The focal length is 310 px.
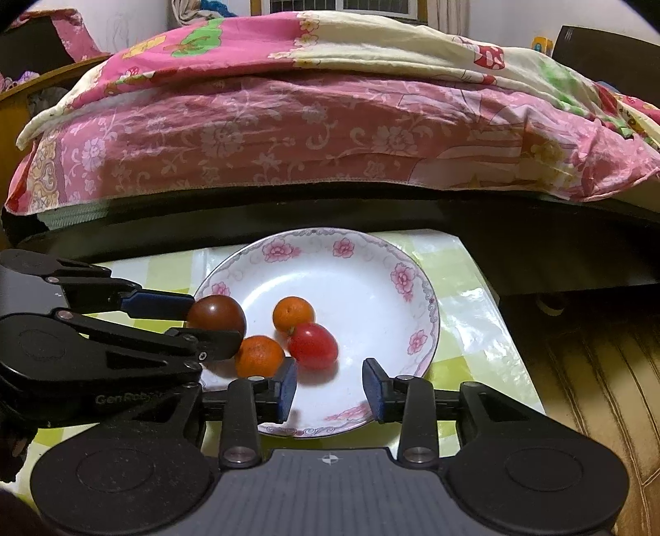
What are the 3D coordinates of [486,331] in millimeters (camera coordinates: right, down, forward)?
(122, 32, 219)

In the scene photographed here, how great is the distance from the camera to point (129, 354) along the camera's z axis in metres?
0.093

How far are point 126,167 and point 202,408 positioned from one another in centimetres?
29.4

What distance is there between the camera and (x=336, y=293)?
251mm

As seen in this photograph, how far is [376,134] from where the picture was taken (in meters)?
0.255

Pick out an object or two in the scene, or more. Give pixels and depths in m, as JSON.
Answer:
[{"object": "plate", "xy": [417, 285], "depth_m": 0.222}, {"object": "red tomato", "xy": [312, 345], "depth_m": 0.193}]

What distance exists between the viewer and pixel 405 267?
0.768 feet

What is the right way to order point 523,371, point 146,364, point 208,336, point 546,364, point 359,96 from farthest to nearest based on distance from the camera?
1. point 546,364
2. point 359,96
3. point 523,371
4. point 208,336
5. point 146,364

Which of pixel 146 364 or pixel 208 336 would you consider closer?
pixel 146 364

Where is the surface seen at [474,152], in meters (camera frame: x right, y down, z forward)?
(0.143, -0.139, 0.261)

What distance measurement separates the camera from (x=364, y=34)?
9.82 inches

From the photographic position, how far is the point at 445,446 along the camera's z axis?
15.8 cm

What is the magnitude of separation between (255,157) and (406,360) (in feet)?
0.735

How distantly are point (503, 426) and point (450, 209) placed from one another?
27.6cm

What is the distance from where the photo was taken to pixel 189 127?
241mm

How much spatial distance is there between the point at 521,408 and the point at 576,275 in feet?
1.511

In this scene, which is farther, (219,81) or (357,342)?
(219,81)

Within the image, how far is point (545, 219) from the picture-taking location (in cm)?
30.8
